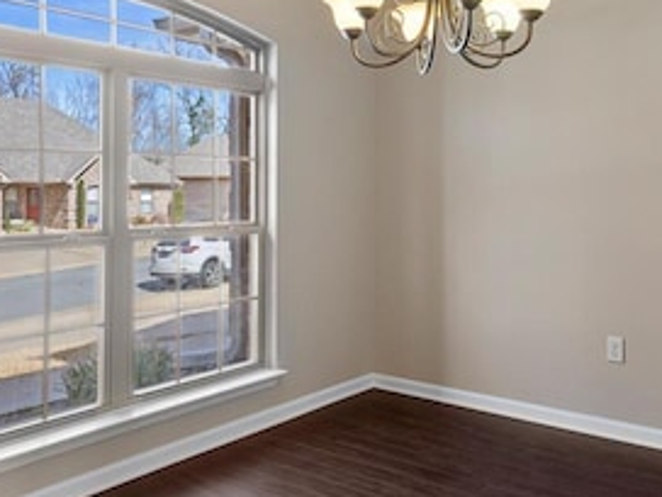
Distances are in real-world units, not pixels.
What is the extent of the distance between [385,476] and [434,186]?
1796mm

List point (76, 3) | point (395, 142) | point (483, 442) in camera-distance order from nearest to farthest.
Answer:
point (76, 3) < point (483, 442) < point (395, 142)

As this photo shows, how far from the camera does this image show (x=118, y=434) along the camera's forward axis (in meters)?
3.25

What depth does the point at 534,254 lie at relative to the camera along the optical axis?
4.04 m

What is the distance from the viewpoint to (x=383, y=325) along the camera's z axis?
4720 mm

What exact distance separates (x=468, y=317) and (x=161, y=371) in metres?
1.83

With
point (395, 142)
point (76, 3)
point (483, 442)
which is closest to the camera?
point (76, 3)

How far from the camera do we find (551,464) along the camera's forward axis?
352cm

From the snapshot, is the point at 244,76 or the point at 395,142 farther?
the point at 395,142

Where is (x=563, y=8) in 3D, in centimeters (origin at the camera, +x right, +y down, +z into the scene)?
(129, -133, 380)

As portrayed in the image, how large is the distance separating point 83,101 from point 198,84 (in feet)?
2.12

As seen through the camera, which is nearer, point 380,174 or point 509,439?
point 509,439

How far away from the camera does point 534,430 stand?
4.00 m

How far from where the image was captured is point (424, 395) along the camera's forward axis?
15.0 ft

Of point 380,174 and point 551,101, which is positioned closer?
point 551,101

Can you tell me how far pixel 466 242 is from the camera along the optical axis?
4.31 meters

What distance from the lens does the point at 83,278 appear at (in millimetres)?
3199

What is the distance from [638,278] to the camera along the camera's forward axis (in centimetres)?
370

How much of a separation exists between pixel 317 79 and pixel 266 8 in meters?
0.55

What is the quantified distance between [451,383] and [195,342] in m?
1.63

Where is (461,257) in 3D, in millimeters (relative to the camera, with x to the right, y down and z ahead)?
(790, 37, 4339)

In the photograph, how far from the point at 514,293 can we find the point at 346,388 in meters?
1.21

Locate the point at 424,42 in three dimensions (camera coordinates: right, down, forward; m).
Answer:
(0.31, -0.69, 2.32)
